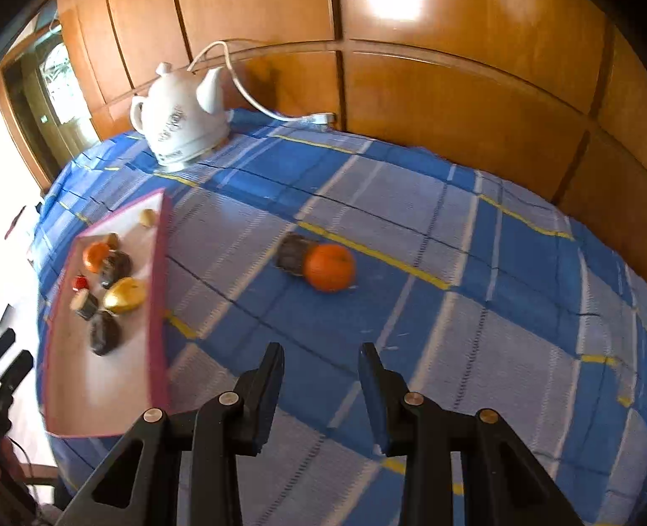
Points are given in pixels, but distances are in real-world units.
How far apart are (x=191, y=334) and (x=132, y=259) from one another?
0.149m

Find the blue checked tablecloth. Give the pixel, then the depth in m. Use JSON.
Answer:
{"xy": [473, 281], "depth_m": 0.214}

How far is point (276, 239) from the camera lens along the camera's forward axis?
259 mm

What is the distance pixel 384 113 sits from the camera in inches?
14.04

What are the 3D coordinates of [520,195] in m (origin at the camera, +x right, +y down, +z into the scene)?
(0.285, -0.103, 0.284)

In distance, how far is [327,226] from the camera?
0.264 metres

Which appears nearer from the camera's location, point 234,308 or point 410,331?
point 410,331

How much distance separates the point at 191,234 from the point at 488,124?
42.3 cm

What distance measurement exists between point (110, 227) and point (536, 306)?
54.9 cm

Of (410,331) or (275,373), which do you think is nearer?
(275,373)

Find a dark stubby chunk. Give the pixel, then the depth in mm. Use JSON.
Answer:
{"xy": [293, 249], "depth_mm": 211}

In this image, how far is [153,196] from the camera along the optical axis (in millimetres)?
289

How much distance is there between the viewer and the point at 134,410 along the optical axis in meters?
0.150

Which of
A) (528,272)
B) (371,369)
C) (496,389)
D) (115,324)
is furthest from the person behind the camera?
(528,272)

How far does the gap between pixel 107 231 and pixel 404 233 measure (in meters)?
0.410

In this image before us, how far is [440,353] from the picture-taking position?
7.07 inches

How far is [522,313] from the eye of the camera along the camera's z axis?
189 mm

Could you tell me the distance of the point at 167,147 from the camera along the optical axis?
342mm

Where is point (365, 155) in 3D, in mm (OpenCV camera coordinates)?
(60, -154, 343)
